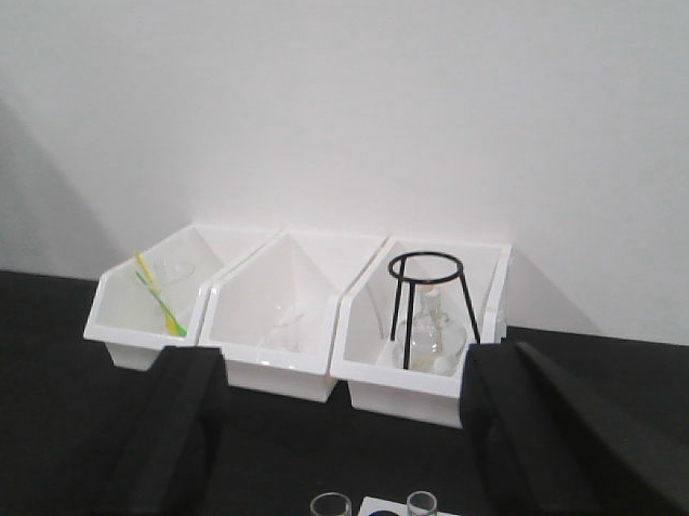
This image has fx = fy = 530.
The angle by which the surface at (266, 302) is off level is 87 deg.
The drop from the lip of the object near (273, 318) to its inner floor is 10.6 cm.
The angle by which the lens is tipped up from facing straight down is 67 deg.
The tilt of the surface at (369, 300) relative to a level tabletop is 89 deg.
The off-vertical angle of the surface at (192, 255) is 15 deg.
